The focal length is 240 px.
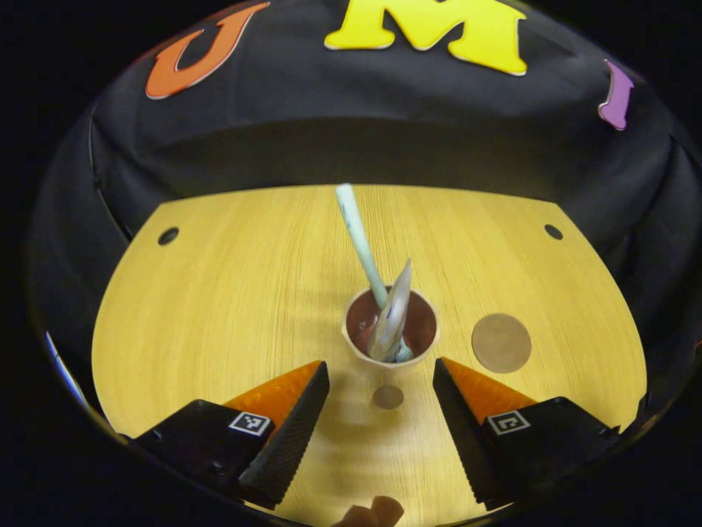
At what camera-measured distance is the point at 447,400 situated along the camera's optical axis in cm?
10.2

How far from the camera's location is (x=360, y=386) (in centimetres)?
20.6

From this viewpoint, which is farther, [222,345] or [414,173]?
[414,173]

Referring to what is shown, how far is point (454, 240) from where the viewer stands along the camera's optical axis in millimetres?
340

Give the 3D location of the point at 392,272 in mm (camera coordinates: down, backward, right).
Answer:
(14, -304, 54)

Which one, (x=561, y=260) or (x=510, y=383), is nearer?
(x=510, y=383)

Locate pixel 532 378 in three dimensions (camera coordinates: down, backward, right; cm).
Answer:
(15.8, -18.3, 21.0)

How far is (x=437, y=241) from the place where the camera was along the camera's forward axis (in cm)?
33.9

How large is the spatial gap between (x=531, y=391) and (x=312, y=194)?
0.517 metres

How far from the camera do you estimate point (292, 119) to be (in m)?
0.327

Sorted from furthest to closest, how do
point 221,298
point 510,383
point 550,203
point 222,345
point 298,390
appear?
point 550,203
point 221,298
point 222,345
point 510,383
point 298,390

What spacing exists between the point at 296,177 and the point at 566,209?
69.9 cm

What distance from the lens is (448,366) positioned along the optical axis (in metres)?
0.123

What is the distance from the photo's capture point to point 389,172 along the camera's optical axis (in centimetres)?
42.4

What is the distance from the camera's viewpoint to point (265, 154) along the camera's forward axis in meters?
0.384

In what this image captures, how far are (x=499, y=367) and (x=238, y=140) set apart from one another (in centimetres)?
57.4

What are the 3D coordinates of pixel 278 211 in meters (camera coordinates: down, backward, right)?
(-0.110, -0.415, -0.137)

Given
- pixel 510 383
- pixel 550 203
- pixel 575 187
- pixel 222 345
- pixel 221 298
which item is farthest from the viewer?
pixel 550 203

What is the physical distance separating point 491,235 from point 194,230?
55.9cm

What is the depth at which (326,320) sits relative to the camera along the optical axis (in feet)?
0.860

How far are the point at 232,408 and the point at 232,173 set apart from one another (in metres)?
0.483

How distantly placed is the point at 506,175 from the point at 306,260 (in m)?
0.462
